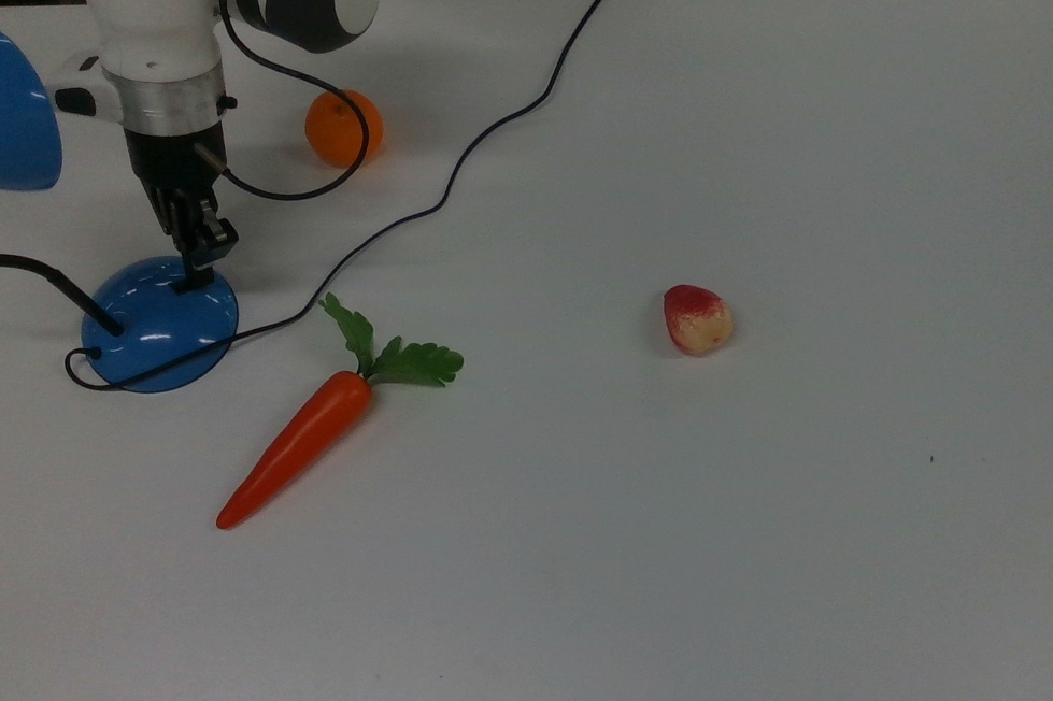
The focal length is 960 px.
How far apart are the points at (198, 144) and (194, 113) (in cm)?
3.8
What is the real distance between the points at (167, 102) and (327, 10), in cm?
14.0
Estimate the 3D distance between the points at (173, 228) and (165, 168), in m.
0.093
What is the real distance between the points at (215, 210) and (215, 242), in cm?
2.9
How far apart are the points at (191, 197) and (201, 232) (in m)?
0.058
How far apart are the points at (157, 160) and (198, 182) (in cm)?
3.5
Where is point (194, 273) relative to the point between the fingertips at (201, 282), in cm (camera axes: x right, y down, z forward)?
0.2, -0.6, -2.2
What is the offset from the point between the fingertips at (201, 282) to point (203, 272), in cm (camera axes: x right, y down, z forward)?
1.2, -0.7, -2.4
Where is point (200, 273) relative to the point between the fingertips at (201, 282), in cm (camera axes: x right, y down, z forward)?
0.9, -0.6, -2.5
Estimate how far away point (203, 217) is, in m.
0.809
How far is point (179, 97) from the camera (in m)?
0.728
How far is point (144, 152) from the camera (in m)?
0.765
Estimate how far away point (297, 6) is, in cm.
71.9
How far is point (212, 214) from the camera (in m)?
0.814
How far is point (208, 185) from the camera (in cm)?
80.0
